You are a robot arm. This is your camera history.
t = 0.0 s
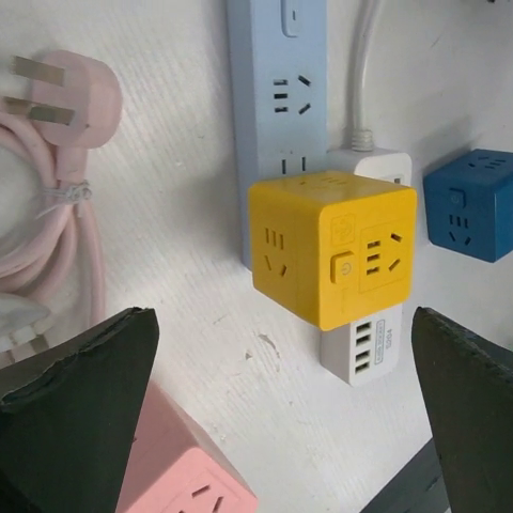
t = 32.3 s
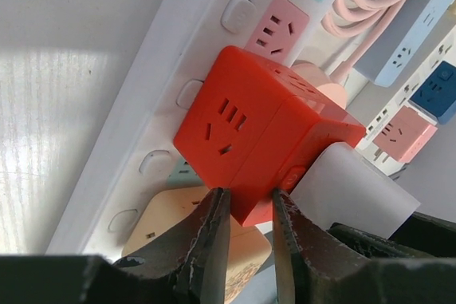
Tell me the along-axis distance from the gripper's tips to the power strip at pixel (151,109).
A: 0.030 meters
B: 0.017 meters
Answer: A
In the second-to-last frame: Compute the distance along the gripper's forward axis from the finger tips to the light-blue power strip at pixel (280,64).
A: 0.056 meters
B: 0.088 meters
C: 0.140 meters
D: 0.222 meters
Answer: C
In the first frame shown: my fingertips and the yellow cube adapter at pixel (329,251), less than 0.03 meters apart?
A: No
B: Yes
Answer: A
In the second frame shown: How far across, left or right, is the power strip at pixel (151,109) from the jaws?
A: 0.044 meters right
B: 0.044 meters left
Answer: B
